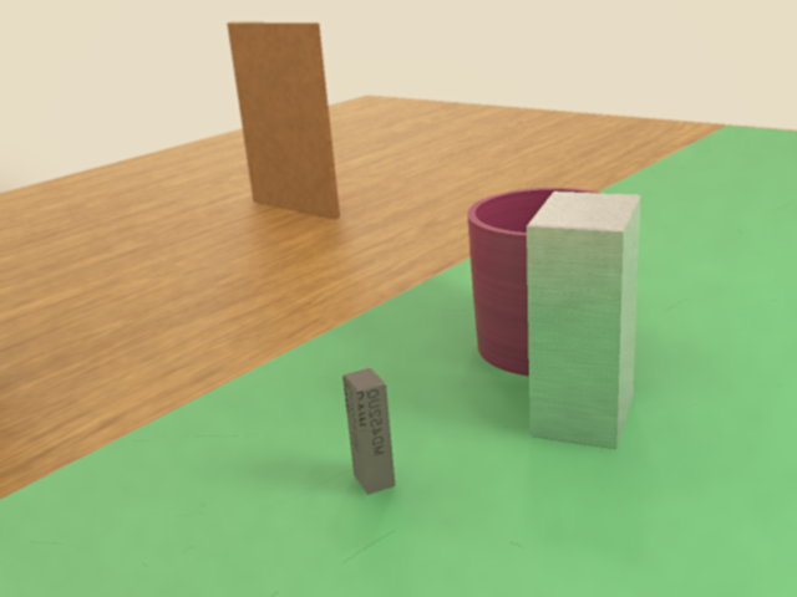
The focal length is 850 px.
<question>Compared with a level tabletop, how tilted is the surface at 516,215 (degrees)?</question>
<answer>About 89°.</answer>
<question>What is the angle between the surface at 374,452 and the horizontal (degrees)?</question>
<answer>About 90°.</answer>
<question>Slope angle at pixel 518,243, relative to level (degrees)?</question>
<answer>About 90°.</answer>
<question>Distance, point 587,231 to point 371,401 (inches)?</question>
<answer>About 4.7 inches.</answer>
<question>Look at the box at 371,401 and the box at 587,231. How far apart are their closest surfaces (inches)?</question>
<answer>About 3.0 inches.</answer>
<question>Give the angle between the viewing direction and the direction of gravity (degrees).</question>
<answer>About 67°.</answer>
